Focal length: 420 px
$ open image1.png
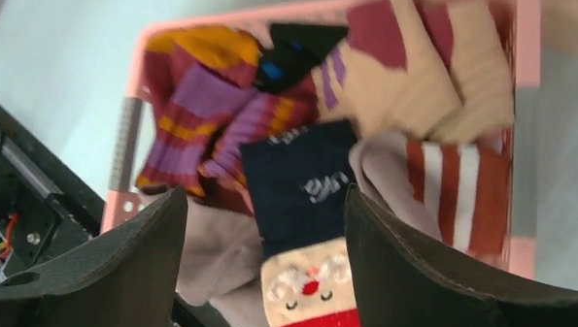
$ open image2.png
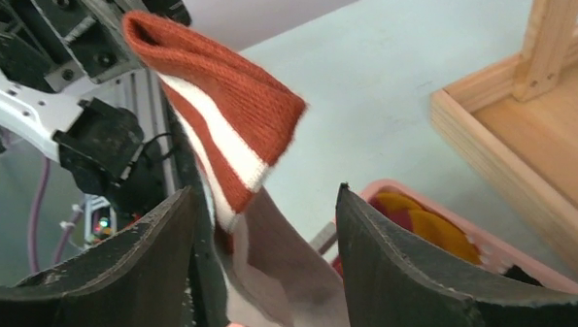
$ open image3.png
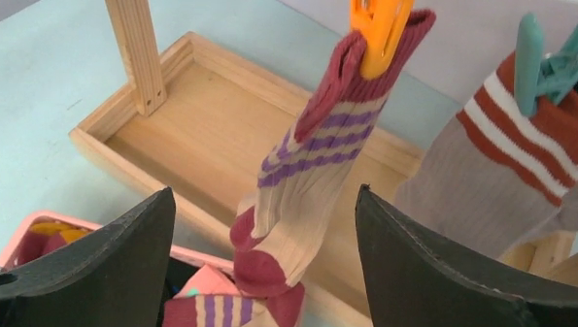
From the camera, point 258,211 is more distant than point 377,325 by 14.2cm.
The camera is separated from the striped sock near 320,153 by 22.2cm.
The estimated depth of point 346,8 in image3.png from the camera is 66.5cm.
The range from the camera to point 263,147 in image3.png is 57.5cm.
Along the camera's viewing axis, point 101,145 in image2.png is 42.7cm out.
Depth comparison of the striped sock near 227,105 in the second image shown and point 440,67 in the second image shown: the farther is point 440,67 in the second image shown.
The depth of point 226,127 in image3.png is 58.7cm.
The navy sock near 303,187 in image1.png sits 27.3cm from the camera.
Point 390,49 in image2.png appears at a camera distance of 60.9cm.
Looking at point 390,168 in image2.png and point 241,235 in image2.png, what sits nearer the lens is point 241,235 in image2.png.
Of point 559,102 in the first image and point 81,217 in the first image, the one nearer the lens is point 559,102 in the first image.
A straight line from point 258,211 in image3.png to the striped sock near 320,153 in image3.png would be 6.6cm long.
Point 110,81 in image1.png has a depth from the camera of 48.0cm.
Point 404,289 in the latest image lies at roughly 9.8cm from the camera.
